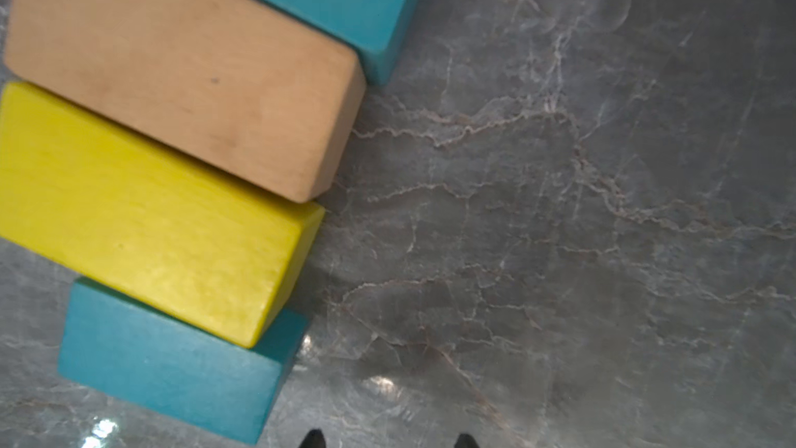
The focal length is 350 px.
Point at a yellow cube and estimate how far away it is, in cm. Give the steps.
Position in the image: (100, 198)
Edges: (108, 285), (166, 146)
Size in pixels = sqrt((166 - 108)**2 + (285 - 146)**2) = 151 px
True size ~ 3.1 cm
Depth = focal length * true size / size in pixels = 350 * 3.1 / 151 = 7.2 cm
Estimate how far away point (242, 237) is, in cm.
7.2
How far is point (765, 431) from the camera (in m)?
0.119
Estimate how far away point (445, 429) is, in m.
0.118
